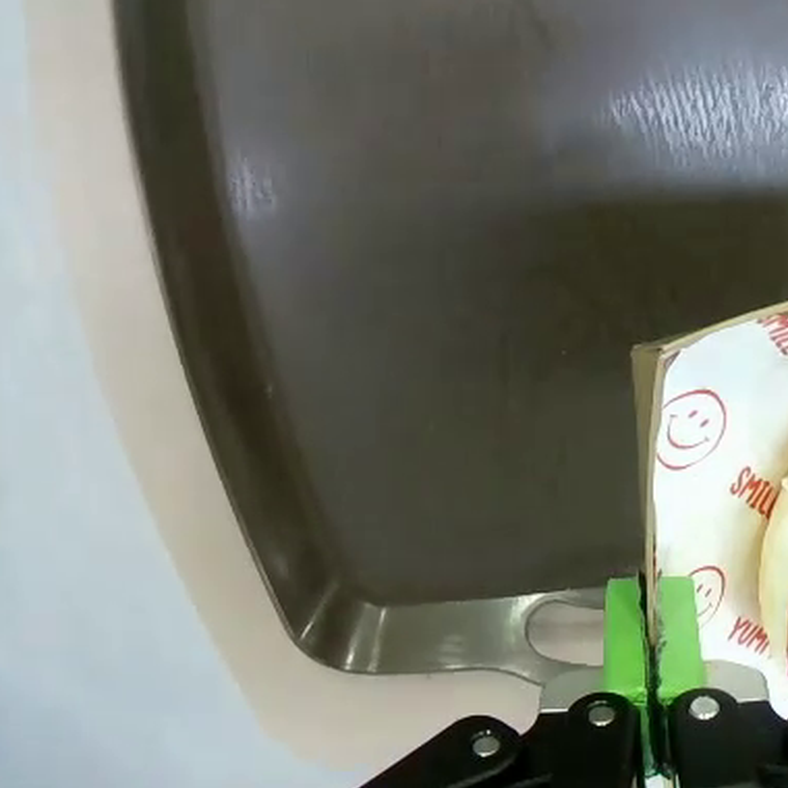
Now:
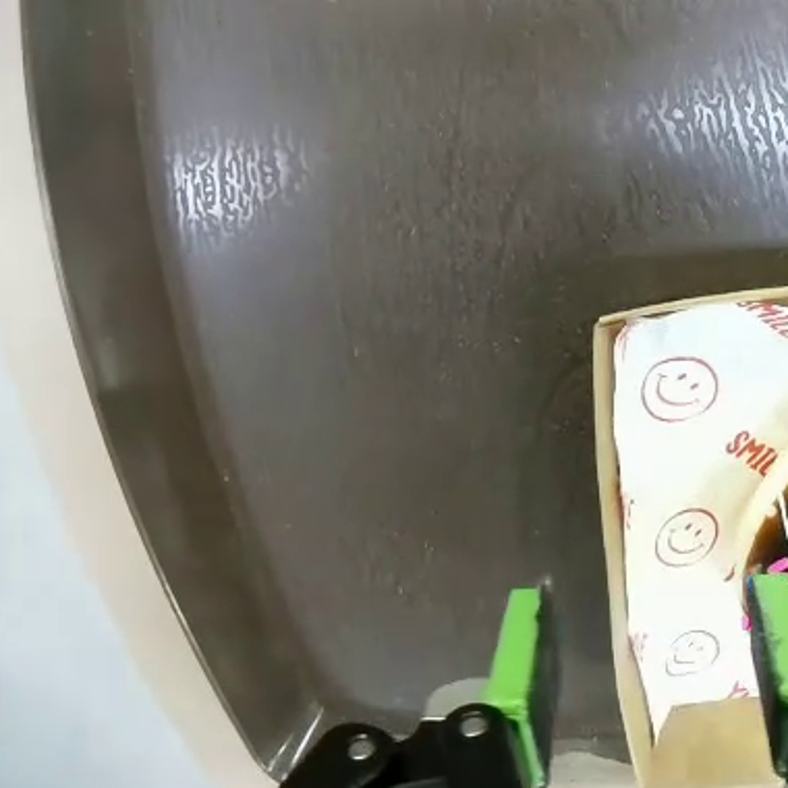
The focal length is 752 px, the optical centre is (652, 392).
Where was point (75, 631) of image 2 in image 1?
[126, 554]
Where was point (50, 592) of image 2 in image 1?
[105, 520]
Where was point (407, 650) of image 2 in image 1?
[413, 523]
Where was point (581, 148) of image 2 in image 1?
[529, 121]
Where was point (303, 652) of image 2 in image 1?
[329, 536]
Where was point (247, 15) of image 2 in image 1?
[285, 39]
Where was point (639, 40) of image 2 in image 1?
[564, 45]
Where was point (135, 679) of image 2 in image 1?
[179, 591]
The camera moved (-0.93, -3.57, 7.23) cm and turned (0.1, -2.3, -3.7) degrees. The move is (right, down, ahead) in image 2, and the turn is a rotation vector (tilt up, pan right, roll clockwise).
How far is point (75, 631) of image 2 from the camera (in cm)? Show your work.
Same point in image 1: (126, 554)
Lens distortion: too large to triangulate
Depth by eye ≈ 23.4 cm
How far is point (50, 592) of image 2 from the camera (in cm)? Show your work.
Same point in image 1: (105, 520)
Lens distortion: too large to triangulate
Depth by eye ≈ 22.6 cm
